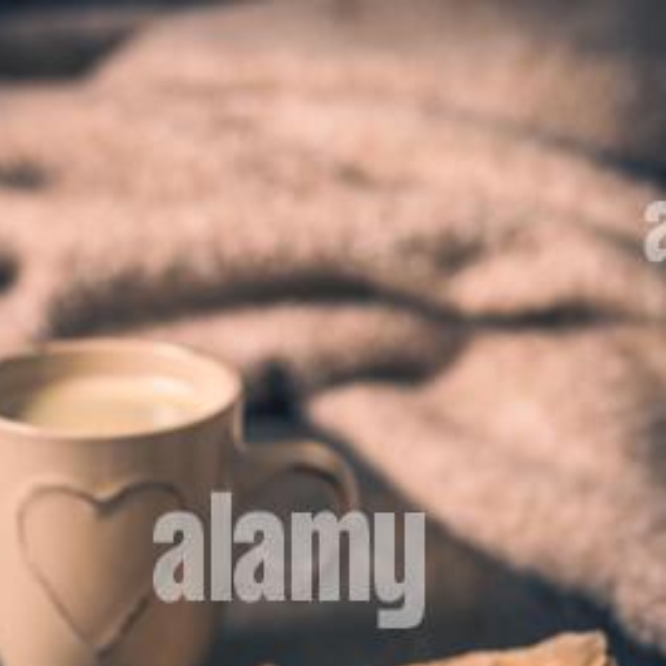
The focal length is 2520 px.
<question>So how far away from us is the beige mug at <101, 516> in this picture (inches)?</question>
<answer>26.2</answer>
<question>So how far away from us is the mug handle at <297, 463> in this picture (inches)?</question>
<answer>27.8</answer>
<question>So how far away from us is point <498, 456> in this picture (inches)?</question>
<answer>32.0</answer>
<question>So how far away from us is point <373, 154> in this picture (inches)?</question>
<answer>35.5</answer>
